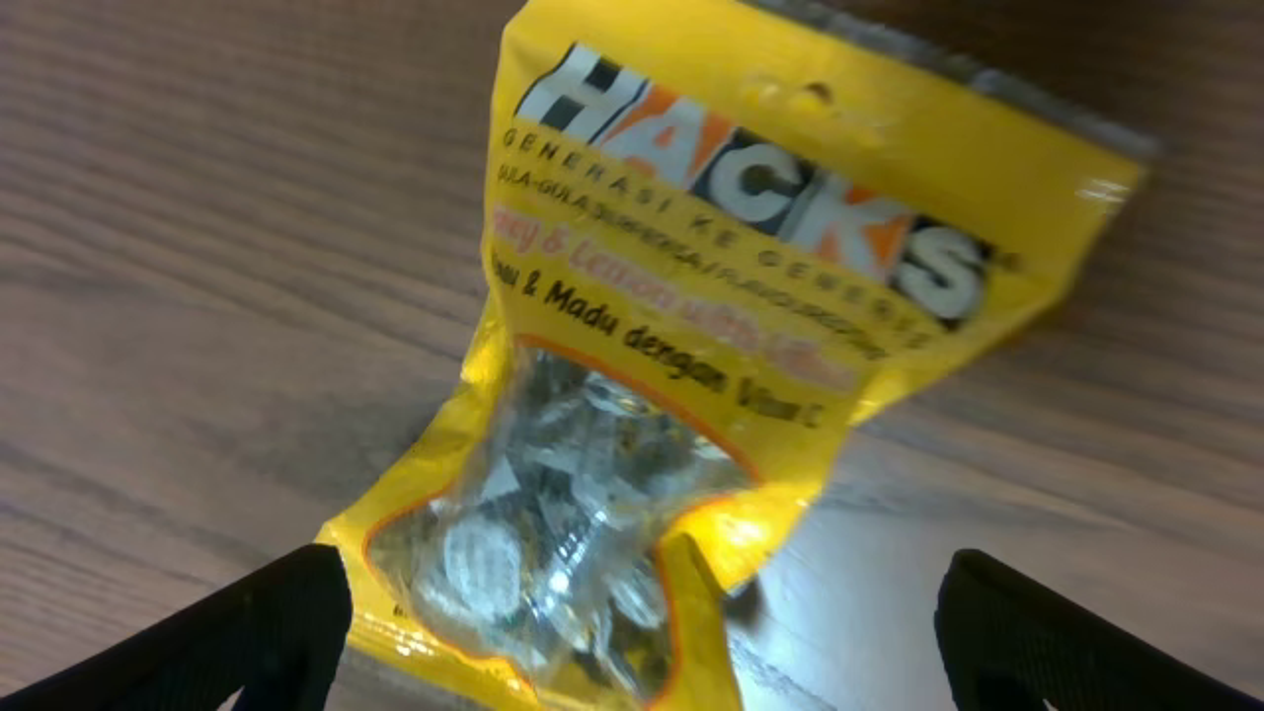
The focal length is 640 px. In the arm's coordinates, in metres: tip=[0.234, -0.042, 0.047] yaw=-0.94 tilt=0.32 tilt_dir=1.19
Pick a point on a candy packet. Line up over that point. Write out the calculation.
Candy packet: pixel (800, 204)
Going straight down, the gripper lands at: (652, 520)
Gap right in the picture ≈ 0.023 m
Gap up in the picture ≈ 0.056 m
Picture right, in the arm's axes = (cos(yaw), sin(yaw)) = (cos(-0.94), sin(-0.94)) = (0.590, -0.808)
Picture up, in the arm's axes = (-sin(yaw), cos(yaw)) = (0.808, 0.590)
Move = gap right × picture right + gap up × picture up = 0.023 × (0.590, -0.808) + 0.056 × (0.808, 0.590) = (0.059, 0.014) m
Goal = tip + move = (0.234, -0.042) + (0.059, 0.014) = (0.293, -0.028) m
Length of the move = √(0.059² + 0.014²) = 0.061 m
Lined up already (within 0.02 m)? 0.061 ≥ 0.02, so no
